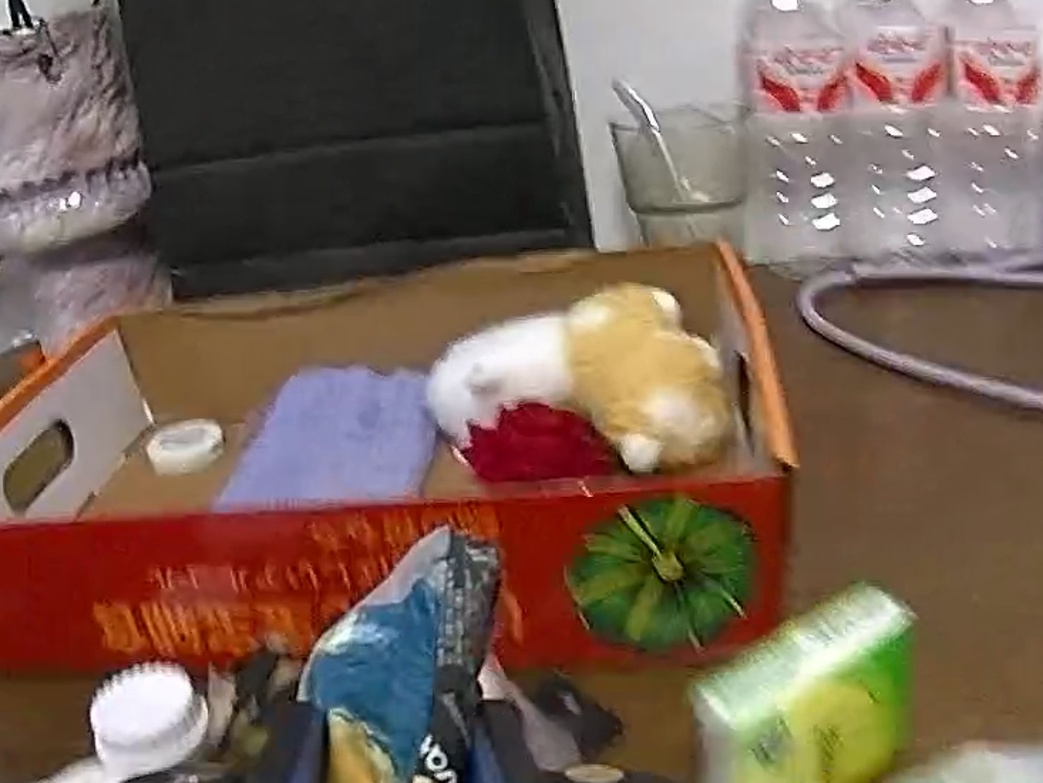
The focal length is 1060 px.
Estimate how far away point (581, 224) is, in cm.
59.8
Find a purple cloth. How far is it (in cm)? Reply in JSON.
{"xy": [337, 436], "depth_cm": 50.3}
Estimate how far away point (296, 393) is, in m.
0.54
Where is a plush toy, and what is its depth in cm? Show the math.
Position in the image: (615, 359)
Edge pixels: (440, 427), (719, 359)
Span in the image = √((719 - 440)² + (427 - 359)²) = 287 px
Physical span ≈ 12.7 cm
Depth = focal length · physical span / span in the image = 1060 · 12.7 / 287 = 46.9 cm
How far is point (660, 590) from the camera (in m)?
0.32
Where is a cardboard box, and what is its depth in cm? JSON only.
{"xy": [37, 545], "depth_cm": 35.5}
